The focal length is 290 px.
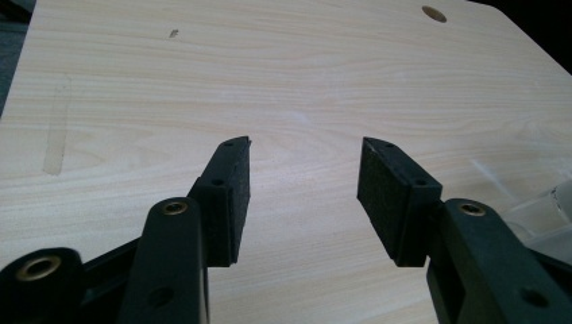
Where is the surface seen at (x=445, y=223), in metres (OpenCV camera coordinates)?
(0.040, 0.015, 0.073)

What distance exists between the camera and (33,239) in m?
0.155

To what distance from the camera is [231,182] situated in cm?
8.3

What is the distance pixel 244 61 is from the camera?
285 mm

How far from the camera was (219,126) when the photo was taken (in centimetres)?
23.2

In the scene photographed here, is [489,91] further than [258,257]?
Yes

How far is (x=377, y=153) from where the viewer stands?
0.099 m

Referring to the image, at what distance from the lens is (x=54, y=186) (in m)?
0.172

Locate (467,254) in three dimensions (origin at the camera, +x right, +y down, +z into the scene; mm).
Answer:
(38, 19, 61)

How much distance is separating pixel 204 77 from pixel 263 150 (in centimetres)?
8.9

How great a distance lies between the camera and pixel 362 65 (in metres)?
0.343

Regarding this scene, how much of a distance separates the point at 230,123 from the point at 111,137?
85 millimetres

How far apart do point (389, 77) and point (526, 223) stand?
8.10 inches

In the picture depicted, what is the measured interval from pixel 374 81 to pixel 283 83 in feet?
0.375

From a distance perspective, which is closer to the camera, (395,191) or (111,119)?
(395,191)

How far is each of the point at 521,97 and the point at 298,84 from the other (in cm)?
35.7

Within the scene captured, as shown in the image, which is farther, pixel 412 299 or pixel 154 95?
pixel 154 95

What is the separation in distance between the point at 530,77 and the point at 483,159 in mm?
284

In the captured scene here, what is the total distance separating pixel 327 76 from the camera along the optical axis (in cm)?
31.0

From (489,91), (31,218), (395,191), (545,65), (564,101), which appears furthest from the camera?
(545,65)

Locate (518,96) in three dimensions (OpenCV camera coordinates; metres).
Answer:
(0.341, -0.095, 0.422)

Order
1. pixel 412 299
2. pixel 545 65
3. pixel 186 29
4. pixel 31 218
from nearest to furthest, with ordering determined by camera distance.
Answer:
pixel 31 218
pixel 412 299
pixel 186 29
pixel 545 65

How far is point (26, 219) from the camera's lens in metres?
0.159
